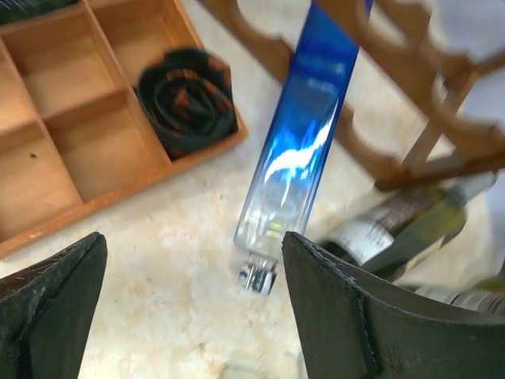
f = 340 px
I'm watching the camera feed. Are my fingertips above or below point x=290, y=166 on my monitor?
below
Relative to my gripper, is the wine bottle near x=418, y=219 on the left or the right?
right
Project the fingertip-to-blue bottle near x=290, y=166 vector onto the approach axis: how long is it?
0.146 meters
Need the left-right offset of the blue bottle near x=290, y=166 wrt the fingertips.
0.086 meters right
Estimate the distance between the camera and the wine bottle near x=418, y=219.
0.356 meters
